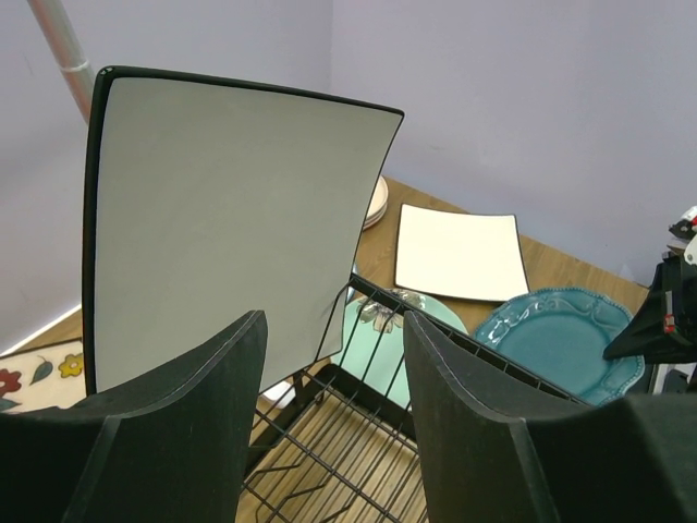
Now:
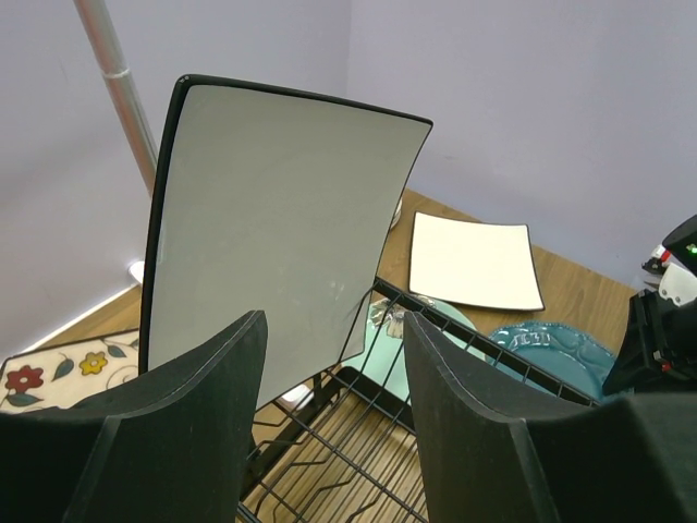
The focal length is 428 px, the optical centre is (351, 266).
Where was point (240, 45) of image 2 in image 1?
[216, 35]
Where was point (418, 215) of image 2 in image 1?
[405, 207]
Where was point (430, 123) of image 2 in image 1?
[402, 114]
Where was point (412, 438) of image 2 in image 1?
[396, 434]
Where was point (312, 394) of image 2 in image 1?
[292, 392]
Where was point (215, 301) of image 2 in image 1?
[169, 305]
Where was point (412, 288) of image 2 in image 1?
[397, 281]
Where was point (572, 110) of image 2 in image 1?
[558, 97]
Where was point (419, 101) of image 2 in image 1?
[404, 91]
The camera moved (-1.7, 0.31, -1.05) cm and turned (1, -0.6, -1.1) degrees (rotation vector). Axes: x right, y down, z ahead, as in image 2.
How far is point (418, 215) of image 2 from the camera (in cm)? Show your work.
In image 1: (405, 207)
Lens distortion: small
Corrected for the turn = (405, 207) rotated by (-1, 0.6, 1.1) degrees = (410, 216)
Parallax in x = 410 - 418 = -8 px, too small to triangulate
Depth by eye ~ 81.6 cm
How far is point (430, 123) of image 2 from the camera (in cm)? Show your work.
In image 1: (402, 114)
Lens distortion: small
Corrected for the turn = (402, 114) rotated by (-1, 0.6, 1.1) degrees = (409, 123)
Parallax in x = 409 - 430 = -21 px
Pixels from centre = 409 - 351 = 58 px
Depth = (focal length * move right - pixels from centre * move ahead) / parallax = (428 * (-1.7) - 58 * (-1.05)) / (-21) = (-727.6 - (-60.9)) / (-21) = -666.7 / (-21) = 31.7 cm
